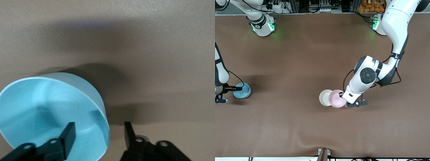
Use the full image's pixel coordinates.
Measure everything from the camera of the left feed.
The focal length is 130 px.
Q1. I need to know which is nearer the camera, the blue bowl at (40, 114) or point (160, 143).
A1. Point (160, 143).

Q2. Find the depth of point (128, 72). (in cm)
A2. 14.7 cm.

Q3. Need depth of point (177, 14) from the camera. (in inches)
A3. 4.7 in.

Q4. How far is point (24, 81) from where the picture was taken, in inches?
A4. 5.2 in.

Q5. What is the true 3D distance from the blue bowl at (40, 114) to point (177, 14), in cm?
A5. 19.5 cm.

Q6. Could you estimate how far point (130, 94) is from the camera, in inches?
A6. 6.2 in.

